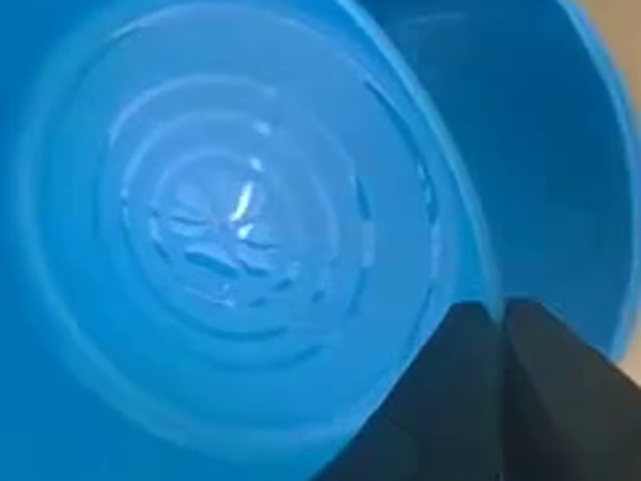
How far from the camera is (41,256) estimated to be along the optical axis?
169 millimetres

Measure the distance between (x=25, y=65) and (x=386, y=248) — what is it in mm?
70

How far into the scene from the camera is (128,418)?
169mm

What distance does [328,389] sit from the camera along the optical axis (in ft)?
0.500

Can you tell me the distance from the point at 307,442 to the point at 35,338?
0.056 meters

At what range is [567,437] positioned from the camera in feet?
0.233

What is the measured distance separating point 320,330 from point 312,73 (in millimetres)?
44

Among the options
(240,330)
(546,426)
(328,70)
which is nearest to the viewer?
(546,426)

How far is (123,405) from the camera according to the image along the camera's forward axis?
16.9cm

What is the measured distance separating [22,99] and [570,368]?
0.114 m

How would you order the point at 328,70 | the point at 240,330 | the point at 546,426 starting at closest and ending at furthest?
the point at 546,426 < the point at 328,70 < the point at 240,330

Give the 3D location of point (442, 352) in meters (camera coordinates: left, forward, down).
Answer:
(-0.013, 0.088, 0.011)

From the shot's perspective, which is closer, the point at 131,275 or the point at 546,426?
the point at 546,426

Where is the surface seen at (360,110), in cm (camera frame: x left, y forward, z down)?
(-0.7, 13.5, -2.1)

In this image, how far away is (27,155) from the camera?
163mm

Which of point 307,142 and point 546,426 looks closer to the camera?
point 546,426

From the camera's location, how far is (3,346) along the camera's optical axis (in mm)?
168

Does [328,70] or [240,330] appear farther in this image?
[240,330]

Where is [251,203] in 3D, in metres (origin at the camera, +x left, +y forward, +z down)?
(0.011, 0.150, -0.007)

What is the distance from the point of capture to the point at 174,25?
5.70 inches

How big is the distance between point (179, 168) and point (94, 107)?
0.062ft

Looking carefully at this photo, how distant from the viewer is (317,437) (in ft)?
0.507

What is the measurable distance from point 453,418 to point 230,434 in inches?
3.78
